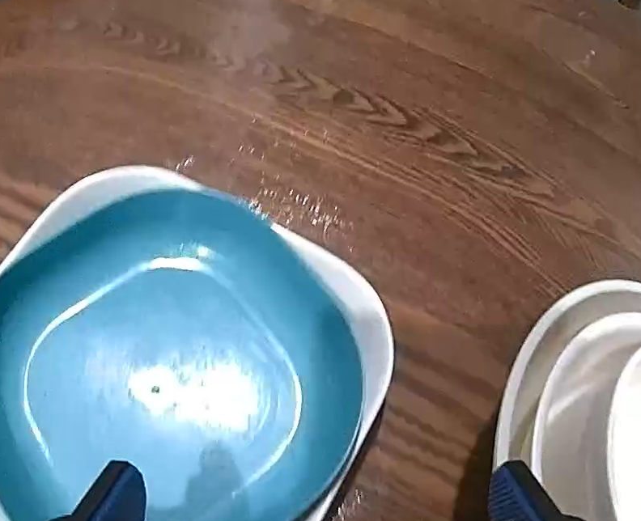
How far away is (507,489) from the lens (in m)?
0.096

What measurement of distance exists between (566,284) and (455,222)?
0.209ft

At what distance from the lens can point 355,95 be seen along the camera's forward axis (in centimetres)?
26.6

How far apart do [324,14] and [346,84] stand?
0.253 ft

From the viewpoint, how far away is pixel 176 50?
0.270 meters

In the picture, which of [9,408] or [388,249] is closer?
[9,408]

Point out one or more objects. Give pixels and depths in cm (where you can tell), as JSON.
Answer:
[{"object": "round plate", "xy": [605, 299], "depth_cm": 15.2}, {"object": "blue square plate", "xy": [160, 388], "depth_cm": 15.7}, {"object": "white square plate", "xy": [362, 324]}]

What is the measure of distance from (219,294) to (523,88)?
0.818 ft

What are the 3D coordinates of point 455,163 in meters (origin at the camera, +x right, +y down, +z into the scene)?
(0.070, -0.052, 0.251)

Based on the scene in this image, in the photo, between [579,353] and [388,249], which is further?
[388,249]

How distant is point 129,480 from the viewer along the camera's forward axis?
0.097 m

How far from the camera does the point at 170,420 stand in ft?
0.500

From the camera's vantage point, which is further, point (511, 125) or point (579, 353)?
point (511, 125)

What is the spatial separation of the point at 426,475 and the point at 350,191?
0.425 feet

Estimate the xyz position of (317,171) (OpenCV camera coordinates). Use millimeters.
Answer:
(-1, -43, 233)

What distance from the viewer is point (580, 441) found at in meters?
0.120

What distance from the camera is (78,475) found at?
5.37 inches

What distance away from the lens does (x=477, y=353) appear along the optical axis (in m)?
0.197
